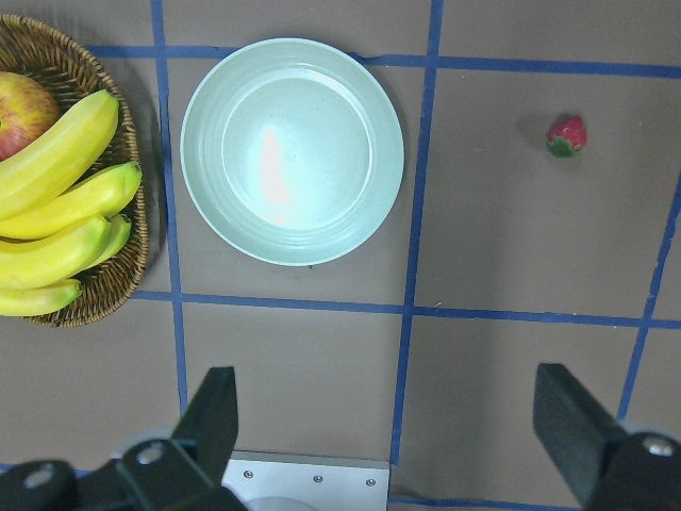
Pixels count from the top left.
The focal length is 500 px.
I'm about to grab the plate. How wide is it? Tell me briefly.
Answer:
About 7.7 inches.
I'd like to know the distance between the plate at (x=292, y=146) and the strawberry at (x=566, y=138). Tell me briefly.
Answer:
About 9.3 inches.
